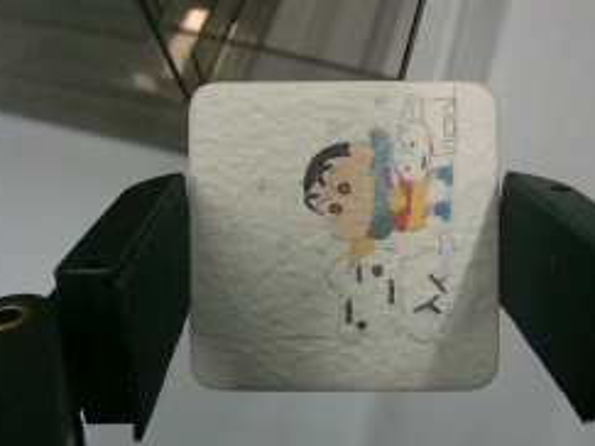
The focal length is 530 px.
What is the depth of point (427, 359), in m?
0.096
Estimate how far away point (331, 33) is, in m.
0.237
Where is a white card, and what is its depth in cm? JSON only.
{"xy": [344, 167], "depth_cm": 9.6}
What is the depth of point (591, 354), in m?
0.074
